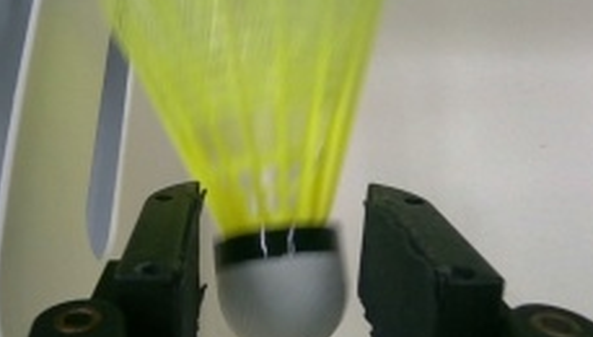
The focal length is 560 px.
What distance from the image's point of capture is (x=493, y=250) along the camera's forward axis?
246 mm

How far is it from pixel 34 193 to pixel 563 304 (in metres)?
0.212

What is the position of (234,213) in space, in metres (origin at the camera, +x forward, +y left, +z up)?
(0.096, 0.011, -0.008)

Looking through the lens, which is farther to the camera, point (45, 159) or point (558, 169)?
point (558, 169)

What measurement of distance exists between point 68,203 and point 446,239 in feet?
0.260

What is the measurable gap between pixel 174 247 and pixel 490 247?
0.641ft

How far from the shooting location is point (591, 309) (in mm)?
238

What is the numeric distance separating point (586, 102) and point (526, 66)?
30 millimetres

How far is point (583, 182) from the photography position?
0.258 meters

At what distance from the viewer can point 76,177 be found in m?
0.122

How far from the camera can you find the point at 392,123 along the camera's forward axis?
0.266 meters

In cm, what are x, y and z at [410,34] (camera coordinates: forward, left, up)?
(26.9, -5.1, 6.1)

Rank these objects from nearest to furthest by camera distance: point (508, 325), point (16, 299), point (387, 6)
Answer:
point (508, 325) < point (16, 299) < point (387, 6)

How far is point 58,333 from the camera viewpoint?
63mm

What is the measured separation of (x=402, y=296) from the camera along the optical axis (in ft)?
0.263

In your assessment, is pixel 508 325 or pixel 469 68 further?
pixel 469 68

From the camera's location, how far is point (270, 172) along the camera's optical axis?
0.315 ft
